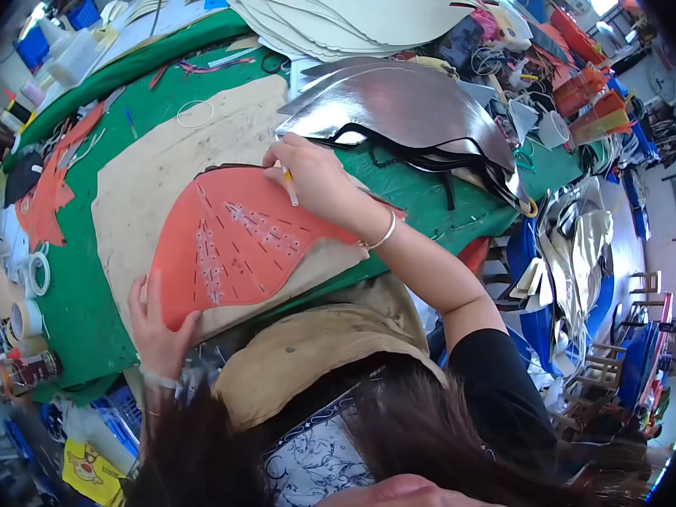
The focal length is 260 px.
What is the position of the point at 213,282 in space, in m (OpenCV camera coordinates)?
(-0.168, 0.039, 0.322)

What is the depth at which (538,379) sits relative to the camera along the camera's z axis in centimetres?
102.3

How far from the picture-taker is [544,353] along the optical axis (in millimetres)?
475

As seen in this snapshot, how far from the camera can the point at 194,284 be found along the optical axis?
31.2cm

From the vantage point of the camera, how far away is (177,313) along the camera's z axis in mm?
291

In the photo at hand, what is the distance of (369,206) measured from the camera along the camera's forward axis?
0.255m

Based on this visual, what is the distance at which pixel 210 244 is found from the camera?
311 millimetres

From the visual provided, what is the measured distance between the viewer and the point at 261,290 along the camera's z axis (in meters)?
0.338

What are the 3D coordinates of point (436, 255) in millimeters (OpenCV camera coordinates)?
(111, 2, 277)

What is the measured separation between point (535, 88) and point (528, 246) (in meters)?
0.480

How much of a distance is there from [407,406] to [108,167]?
1.856 feet

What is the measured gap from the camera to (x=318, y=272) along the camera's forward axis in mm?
353

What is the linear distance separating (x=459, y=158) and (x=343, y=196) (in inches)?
10.49

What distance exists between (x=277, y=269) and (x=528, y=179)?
0.568 meters

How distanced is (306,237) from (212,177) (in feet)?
0.481

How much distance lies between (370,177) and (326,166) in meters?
0.176

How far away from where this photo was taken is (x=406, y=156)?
0.383 metres

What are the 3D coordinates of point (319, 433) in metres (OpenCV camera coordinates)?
(-0.013, 0.131, 0.156)
